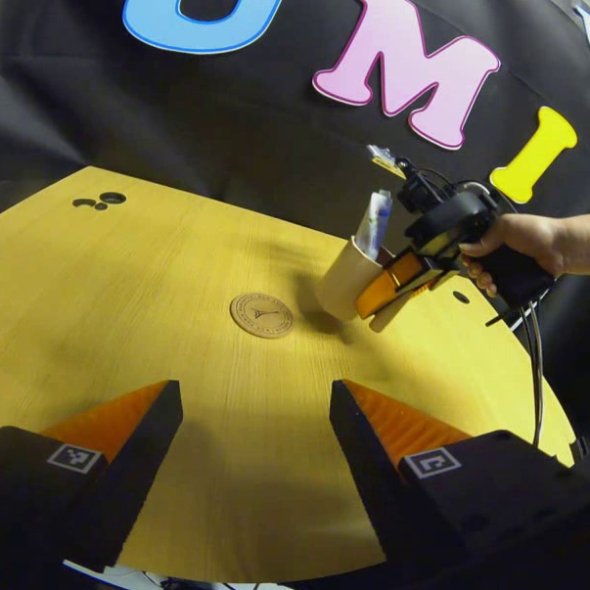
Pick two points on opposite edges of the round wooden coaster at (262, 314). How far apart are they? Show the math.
Physical size ≈ 9.0 cm
Edges: (229, 307), (293, 323)
Size in pixels = √((293 - 229)² + (323 - 307)²) = 66 px
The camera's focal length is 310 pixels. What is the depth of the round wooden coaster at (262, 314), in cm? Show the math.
Depth = focal length · physical size / size in pixels = 310 · 9.0 / 66 = 42.3 cm
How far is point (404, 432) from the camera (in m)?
0.095
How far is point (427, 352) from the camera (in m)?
0.431
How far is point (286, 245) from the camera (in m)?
0.610
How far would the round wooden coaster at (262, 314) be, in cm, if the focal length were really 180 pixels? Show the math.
Depth = focal length · physical size / size in pixels = 180 · 9.0 / 66 = 24.5 cm
